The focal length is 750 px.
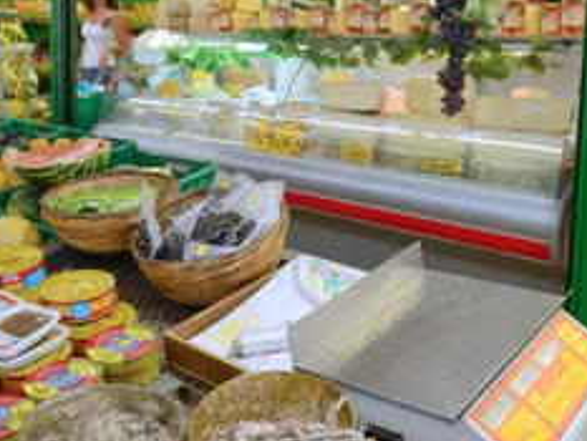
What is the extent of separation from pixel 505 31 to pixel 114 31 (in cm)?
295

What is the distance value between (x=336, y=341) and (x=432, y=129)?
197 centimetres

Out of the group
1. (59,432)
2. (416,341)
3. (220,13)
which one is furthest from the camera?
(220,13)

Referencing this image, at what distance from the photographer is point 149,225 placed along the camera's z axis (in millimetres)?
1672

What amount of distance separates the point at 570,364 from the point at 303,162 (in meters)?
1.95

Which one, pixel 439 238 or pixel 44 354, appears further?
pixel 439 238

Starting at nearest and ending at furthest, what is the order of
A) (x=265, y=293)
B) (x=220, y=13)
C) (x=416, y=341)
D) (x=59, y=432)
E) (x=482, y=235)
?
(x=59, y=432), (x=416, y=341), (x=265, y=293), (x=482, y=235), (x=220, y=13)

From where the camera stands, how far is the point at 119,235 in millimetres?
1827

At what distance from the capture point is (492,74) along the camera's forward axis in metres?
3.11

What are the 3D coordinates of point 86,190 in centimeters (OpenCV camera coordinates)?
(-59, -9, 208)

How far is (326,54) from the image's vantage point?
3.53 m

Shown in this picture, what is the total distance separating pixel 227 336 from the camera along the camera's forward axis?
139 cm

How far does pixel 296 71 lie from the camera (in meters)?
3.62

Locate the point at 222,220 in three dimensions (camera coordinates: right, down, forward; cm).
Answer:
(-16, 0, 170)

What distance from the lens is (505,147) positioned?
283cm

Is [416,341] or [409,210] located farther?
[409,210]

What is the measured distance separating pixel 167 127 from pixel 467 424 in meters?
2.93

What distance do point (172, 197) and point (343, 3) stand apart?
6.70ft

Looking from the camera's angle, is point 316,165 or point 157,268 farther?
point 316,165

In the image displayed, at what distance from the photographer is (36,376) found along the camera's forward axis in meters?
1.24

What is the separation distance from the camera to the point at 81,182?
2127 mm

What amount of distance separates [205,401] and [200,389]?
0.34 m

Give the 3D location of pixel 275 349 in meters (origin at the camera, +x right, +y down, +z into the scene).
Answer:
(-0.04, 0.22, 1.32)
